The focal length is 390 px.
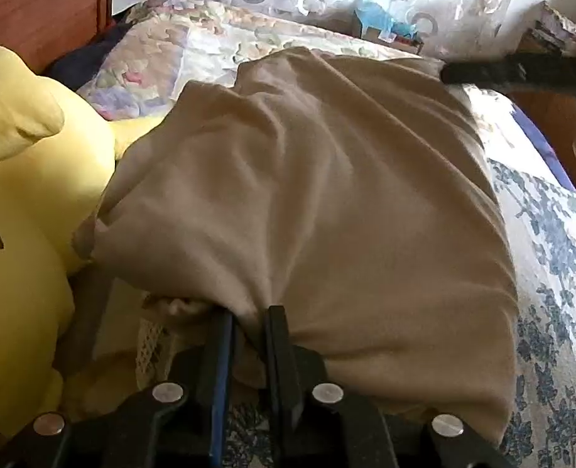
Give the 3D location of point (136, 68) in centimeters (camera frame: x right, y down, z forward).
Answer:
(-27.9, -31.2, 64.5)

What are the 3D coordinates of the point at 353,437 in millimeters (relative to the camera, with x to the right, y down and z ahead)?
(13, 37, 64)

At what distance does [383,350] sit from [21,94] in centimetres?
33.4

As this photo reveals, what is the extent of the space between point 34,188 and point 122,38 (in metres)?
0.65

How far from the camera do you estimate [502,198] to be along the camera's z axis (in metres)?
0.25

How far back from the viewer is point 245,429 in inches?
4.44

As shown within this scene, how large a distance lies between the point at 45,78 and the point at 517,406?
0.43 metres

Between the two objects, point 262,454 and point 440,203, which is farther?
point 440,203

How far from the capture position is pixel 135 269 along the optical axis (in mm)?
114

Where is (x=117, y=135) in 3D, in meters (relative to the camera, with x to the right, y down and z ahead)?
(-0.196, -0.115, 0.410)

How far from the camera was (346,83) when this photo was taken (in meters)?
0.19

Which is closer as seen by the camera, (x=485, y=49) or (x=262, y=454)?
(x=262, y=454)

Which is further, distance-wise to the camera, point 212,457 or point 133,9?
point 133,9

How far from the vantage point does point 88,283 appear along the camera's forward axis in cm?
35.5

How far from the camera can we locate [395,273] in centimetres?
13.5

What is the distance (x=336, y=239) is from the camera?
0.14 metres

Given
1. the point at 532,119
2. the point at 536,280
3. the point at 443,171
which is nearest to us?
the point at 443,171

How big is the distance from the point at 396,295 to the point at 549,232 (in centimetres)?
19.4

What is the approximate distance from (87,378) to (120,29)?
0.90m

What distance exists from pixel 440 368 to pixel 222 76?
31.04 inches

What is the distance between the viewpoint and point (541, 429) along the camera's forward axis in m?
0.13

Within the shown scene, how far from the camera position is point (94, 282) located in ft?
1.17

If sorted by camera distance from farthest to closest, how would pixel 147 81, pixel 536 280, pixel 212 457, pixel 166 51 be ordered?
pixel 166 51 → pixel 147 81 → pixel 536 280 → pixel 212 457
